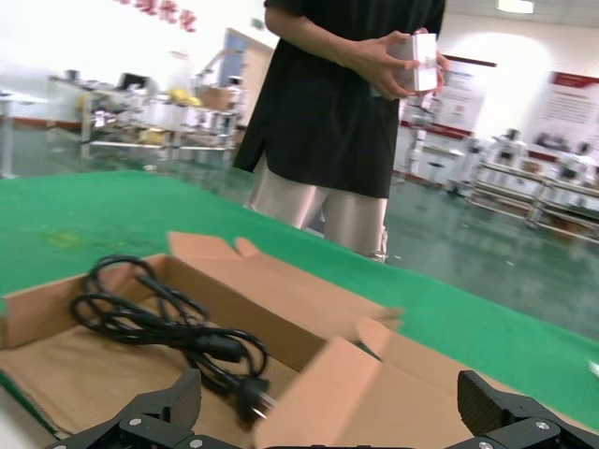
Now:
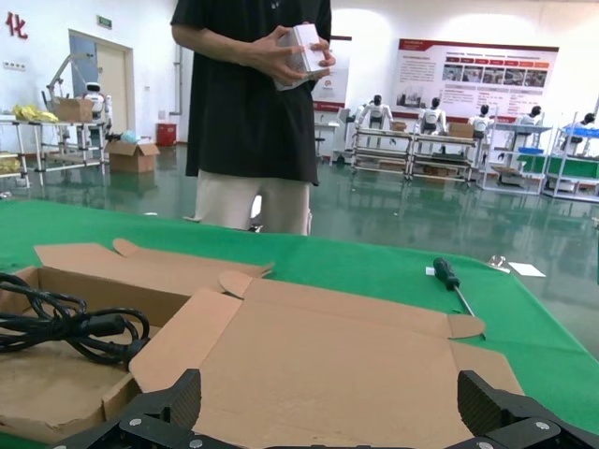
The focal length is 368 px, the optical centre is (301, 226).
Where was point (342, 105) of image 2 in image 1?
[468, 133]
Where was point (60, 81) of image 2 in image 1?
[210, 72]
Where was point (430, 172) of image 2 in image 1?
[558, 225]
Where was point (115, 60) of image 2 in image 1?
[259, 58]
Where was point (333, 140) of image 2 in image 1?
[451, 169]
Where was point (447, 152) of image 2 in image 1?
[586, 206]
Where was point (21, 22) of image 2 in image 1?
[191, 18]
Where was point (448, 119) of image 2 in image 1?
[597, 169]
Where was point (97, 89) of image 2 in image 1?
[238, 82]
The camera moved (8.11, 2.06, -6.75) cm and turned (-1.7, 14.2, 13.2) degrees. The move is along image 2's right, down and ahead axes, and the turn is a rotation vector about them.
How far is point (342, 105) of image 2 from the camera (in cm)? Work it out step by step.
Same point in image 1: (468, 133)
Lens distortion: small
With the camera's turn undone = (468, 133) rotated by (1.7, -14.2, -13.2) degrees = (344, 105)
Shift in x = 344 - 342 = 2 px, too small to triangulate
Estimated depth ≈ 630.7 cm
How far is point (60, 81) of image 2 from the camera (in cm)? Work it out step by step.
Same point in image 1: (210, 72)
Lens distortion: small
With the camera's turn undone = (210, 72) rotated by (1.7, -14.2, -13.2) degrees = (63, 80)
Shift in x = 63 - 60 = 3 px, too small to triangulate
Estimated depth ≈ 461.7 cm
